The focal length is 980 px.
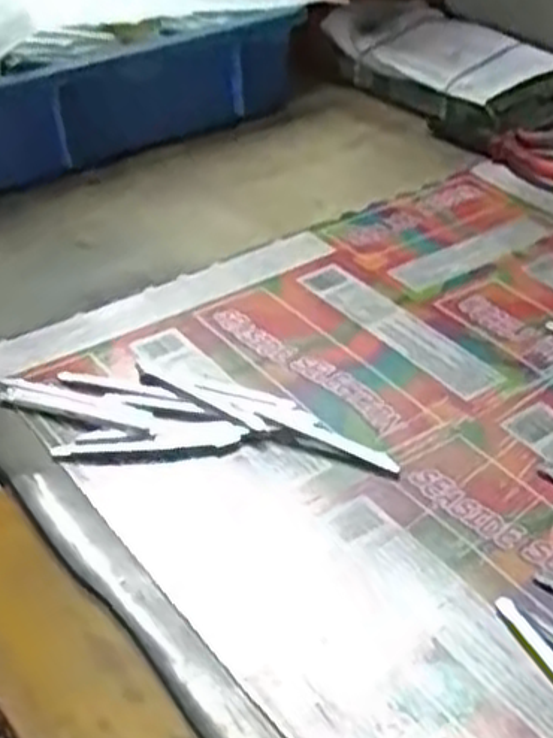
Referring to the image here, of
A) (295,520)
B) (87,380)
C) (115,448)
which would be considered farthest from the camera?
(87,380)

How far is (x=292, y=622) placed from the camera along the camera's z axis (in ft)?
1.269

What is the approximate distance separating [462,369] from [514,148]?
25.5 cm

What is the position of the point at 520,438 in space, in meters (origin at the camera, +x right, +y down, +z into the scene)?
(0.121, 0.034, 0.479)

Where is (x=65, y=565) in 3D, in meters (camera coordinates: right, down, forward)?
(-0.092, 0.085, 0.421)

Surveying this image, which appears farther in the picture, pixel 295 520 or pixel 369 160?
pixel 369 160

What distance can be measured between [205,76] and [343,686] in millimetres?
525

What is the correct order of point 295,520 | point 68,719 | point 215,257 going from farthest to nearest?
point 215,257 → point 295,520 → point 68,719

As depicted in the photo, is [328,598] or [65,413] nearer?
[328,598]

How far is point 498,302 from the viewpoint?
1.893 ft

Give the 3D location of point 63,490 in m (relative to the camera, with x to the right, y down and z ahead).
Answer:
(-0.100, 0.058, 0.464)

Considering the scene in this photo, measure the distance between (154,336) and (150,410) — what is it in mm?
73

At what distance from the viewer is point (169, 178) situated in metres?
0.736

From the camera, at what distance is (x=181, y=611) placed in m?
0.399

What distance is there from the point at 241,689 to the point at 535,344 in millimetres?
274

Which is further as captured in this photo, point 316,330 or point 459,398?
point 316,330

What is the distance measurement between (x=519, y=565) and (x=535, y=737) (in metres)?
0.087

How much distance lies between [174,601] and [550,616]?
0.156 m

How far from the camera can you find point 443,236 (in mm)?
645

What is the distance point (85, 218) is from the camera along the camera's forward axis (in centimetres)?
68.6

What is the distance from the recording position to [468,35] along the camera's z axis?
81.3 cm

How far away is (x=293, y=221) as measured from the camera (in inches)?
26.29

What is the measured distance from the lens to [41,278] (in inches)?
24.74
